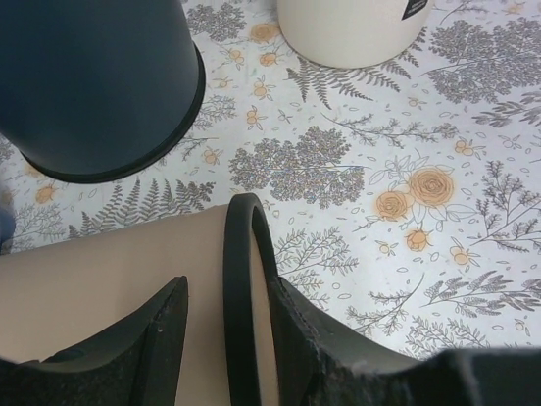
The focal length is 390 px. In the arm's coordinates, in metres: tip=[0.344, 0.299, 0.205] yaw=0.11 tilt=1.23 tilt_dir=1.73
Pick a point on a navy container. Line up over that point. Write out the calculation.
Navy container: pixel (93, 85)
Spot straight below the gripper: (229, 287)
Offset right in the picture ≈ -0.117 m
Offset up in the picture ≈ 0.179 m
Picture right, in the arm's axes = (cos(yaw), sin(yaw)) = (cos(0.11), sin(0.11)) = (0.994, 0.110)
Picture up, in the arm's axes = (-sin(yaw), cos(yaw)) = (-0.110, 0.994)
Move = offset right × picture right + offset up × picture up = -0.117 × (0.994, 0.110) + 0.179 × (-0.110, 0.994) = (-0.136, 0.165) m
New position = tip + move = (0.344, 0.299) + (-0.136, 0.165) = (0.208, 0.464) m
Length of the move = √((-0.136)² + 0.165²) = 0.214 m
Lined up to begin with (within 0.02 m)? 0.214 ≥ 0.02, so no
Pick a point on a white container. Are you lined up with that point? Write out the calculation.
White container: pixel (335, 33)
Spot straight below the gripper: (229, 287)
Offset right in the picture ≈ 0.080 m
Offset up in the picture ≈ 0.280 m
Picture right, in the arm's axes = (cos(yaw), sin(yaw)) = (cos(0.11), sin(0.11)) = (0.994, 0.110)
Picture up, in the arm's axes = (-sin(yaw), cos(yaw)) = (-0.110, 0.994)
Move = offset right × picture right + offset up × picture up = 0.080 × (0.994, 0.110) + 0.280 × (-0.110, 0.994) = (0.049, 0.287) m
New position = tip + move = (0.344, 0.299) + (0.049, 0.287) = (0.393, 0.586) m
Length of the move = √(0.049² + 0.287²) = 0.291 m
Lined up (within 0.02 m)? 0.291 ≥ 0.02, so no
